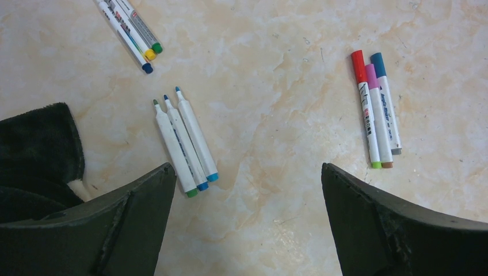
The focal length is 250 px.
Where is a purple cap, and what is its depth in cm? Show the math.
Location: (370, 67)
Opposite edges: (369, 64), (373, 88)
Span in pixels = √((373 − 369)² + (88 − 64)²) = 24 px
Real span ≈ 2.9 cm
Depth = focal length × real span / span in pixels = 250 × 2.9 / 24 = 30.2 cm
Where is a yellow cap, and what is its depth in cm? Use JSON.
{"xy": [149, 54], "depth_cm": 27.6}
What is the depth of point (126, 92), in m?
0.276
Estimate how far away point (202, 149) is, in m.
0.260
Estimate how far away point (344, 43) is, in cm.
30.3
